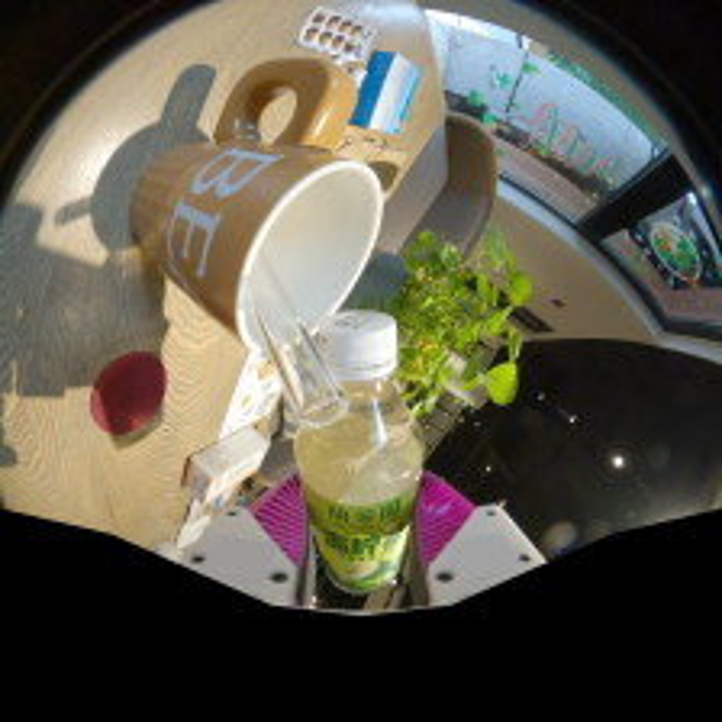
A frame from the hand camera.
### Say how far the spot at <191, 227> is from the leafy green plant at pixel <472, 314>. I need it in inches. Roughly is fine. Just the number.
12

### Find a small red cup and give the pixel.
<130, 391>

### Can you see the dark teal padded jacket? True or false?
False.

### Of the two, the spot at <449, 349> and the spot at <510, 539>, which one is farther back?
spot at <449, 349>

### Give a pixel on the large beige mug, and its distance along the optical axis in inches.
<265, 227>, 3 inches

